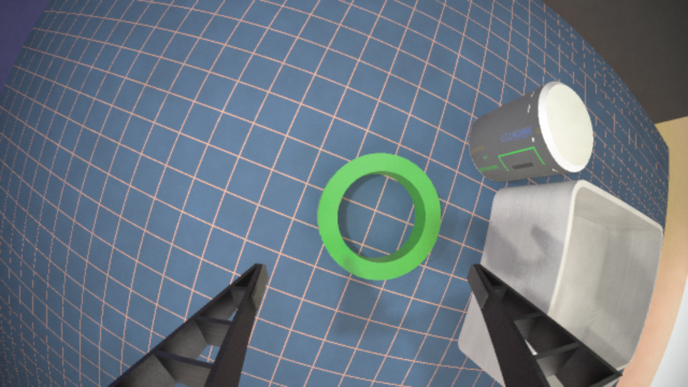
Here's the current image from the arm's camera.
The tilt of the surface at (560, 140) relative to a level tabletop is 0°.
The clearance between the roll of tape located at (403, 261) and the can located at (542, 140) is 6.2 cm.
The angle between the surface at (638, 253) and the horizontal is 90°.
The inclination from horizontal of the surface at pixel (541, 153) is 90°.
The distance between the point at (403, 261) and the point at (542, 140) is 14.8 cm.
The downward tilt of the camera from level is 82°.
